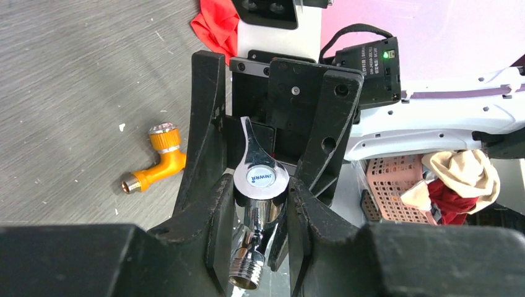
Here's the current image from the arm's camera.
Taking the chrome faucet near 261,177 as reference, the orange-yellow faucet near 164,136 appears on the left side in the photo.
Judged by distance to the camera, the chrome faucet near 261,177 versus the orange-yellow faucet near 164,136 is closer.
